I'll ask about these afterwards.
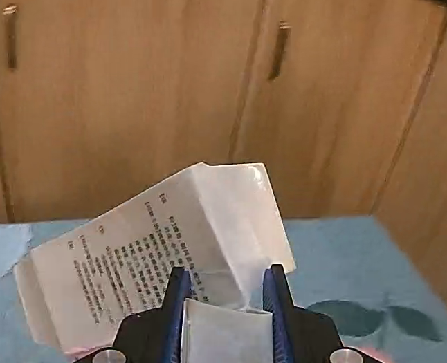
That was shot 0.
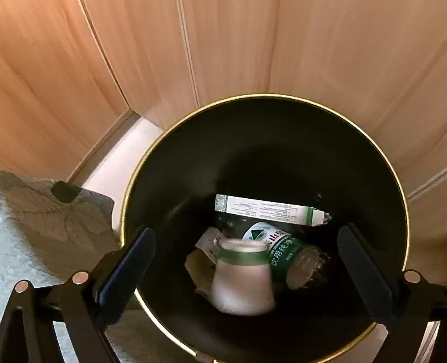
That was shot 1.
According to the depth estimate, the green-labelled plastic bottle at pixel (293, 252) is 0.27 m from the camera.
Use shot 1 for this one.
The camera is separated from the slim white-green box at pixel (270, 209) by 0.31 m.
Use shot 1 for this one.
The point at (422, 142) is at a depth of 0.18 m.
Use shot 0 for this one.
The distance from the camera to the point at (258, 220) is 0.13 m.
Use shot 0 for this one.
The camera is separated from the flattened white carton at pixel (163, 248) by 0.12 m.
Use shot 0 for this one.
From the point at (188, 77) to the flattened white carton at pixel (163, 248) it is 0.59 m.
